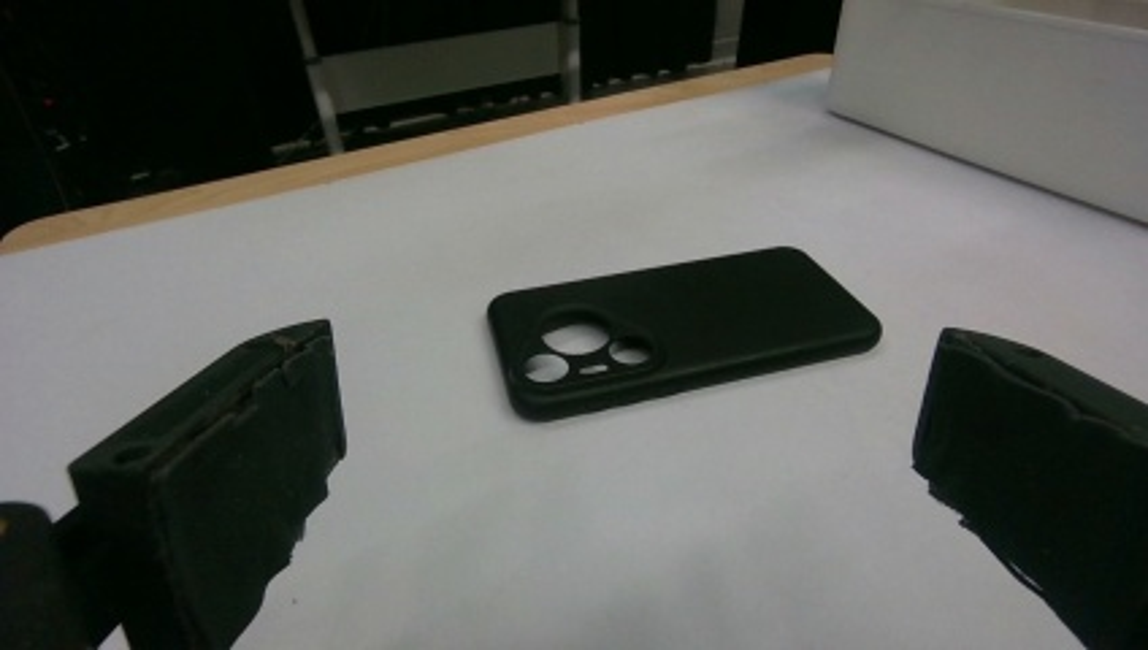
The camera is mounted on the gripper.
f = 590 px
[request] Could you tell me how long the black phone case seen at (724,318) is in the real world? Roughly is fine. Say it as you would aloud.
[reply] Sixteen centimetres.
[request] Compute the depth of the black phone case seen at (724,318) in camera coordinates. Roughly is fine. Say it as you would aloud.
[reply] Twenty-six centimetres.
